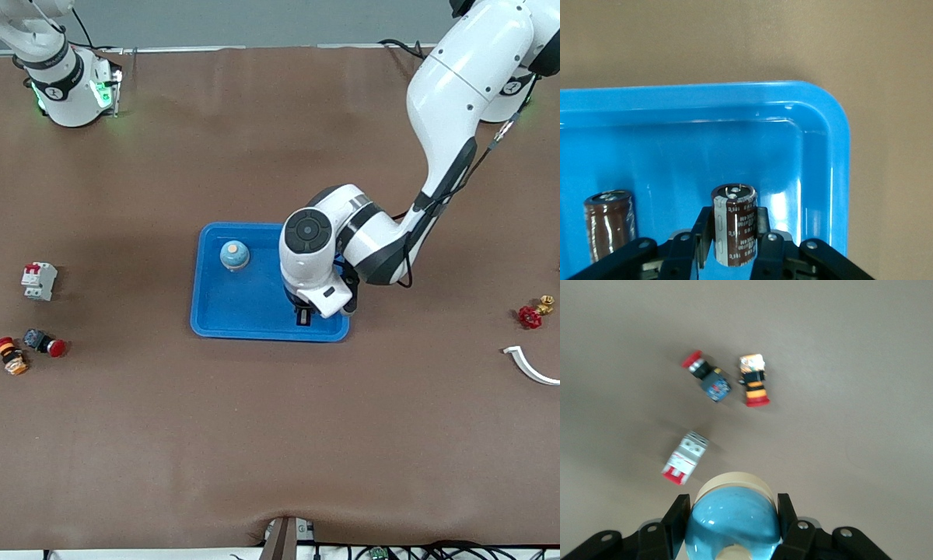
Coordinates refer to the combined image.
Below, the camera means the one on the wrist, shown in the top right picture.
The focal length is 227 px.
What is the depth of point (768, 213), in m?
0.179
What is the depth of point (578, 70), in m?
0.167
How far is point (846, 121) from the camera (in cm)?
13.9
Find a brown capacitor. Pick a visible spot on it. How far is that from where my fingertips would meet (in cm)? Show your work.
Where the fingertips would meet: at (734, 227), depth ≈ 16.4 cm
Brown capacitor: at (733, 224), depth ≈ 13.6 cm
Ahead = object depth - fingertip depth = 13.6 - 16.4 = -2.8 cm
Right of the fingertips ≈ 0.2 cm
Down from the fingertips ≈ -1.3 cm
Total distance = √(ahead² + right² + down²) = √((-2.8)² + 0.2² + (-1.3)²) = 3.1 cm
